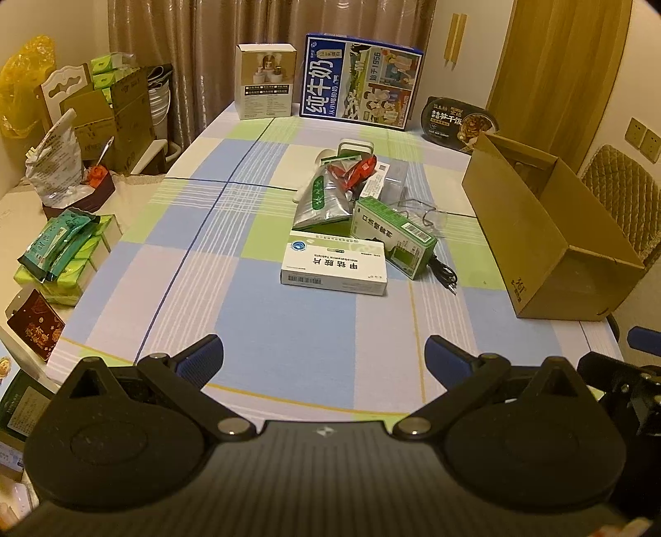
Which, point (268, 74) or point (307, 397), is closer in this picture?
point (307, 397)

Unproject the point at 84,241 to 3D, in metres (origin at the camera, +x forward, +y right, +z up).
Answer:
(0.617, -0.619, 0.055)

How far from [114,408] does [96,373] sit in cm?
2.0

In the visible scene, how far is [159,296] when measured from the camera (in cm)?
31.3

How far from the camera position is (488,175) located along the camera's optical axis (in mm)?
437

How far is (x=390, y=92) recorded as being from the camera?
0.65 m

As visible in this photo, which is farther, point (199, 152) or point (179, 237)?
point (199, 152)

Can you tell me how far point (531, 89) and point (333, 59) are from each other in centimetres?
58.2

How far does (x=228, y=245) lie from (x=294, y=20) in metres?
1.41

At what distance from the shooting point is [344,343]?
298mm

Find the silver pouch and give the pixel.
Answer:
(320, 207)

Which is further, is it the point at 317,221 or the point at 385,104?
the point at 385,104

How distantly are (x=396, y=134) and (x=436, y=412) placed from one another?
2.428 ft

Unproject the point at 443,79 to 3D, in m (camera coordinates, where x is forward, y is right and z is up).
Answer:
(1.102, 0.514, 0.797)

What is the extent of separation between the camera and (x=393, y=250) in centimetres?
36.4

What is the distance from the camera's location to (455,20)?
926mm

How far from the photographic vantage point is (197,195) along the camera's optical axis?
45.0 centimetres

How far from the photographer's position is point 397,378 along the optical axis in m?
0.27
